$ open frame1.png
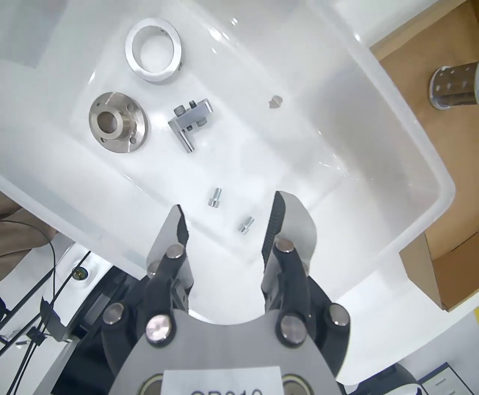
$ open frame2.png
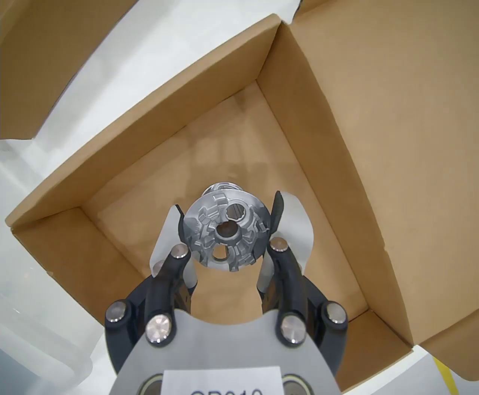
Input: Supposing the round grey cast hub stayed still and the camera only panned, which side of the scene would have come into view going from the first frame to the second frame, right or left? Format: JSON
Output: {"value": "left"}
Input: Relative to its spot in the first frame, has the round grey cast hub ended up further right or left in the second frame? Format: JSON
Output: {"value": "right"}
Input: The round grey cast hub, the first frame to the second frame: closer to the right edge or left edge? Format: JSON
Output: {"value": "right edge"}
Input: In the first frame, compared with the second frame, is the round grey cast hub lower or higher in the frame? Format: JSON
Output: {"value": "higher"}
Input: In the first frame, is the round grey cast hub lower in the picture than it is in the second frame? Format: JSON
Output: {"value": "no"}
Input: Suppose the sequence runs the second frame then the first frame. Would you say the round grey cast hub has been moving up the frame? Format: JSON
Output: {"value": "yes"}
